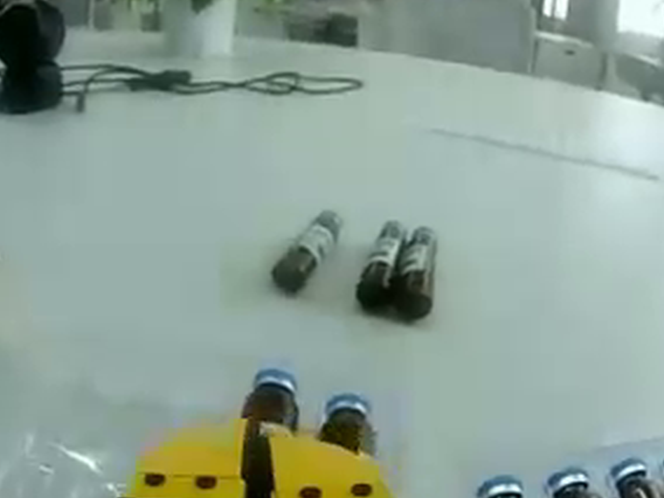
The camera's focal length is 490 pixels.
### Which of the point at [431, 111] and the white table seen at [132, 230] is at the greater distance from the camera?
The point at [431, 111].

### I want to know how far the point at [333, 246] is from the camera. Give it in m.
0.286m.

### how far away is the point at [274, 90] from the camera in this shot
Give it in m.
0.644m.

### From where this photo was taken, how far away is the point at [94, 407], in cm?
16.4cm.

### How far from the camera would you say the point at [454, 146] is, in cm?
48.5cm.

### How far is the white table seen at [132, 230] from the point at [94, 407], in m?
0.144m.

